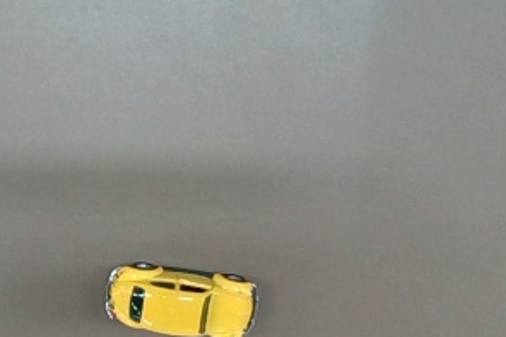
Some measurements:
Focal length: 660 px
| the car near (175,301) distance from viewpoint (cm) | 46.9 |
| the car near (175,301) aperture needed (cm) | 4.9 |
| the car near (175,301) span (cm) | 11.1 |
